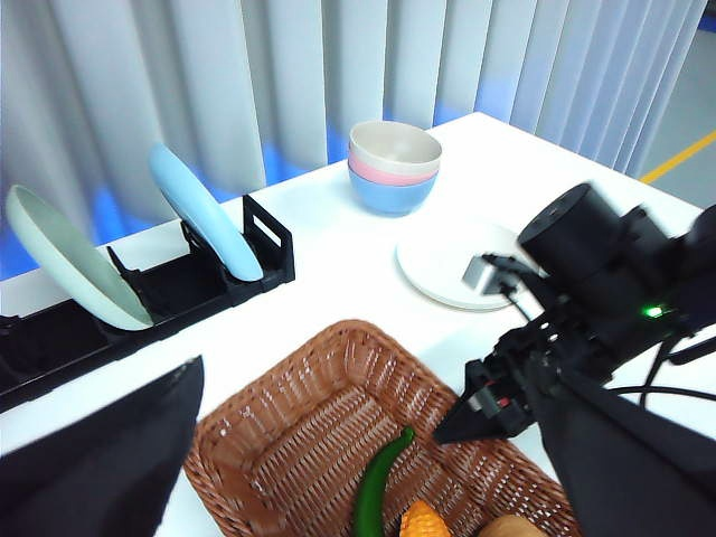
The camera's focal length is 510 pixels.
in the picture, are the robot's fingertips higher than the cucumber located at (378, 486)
yes
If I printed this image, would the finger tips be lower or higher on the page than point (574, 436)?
higher
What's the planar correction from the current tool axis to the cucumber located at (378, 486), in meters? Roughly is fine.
right 0.01 and down 0.27
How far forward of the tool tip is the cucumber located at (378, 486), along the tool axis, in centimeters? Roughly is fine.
24
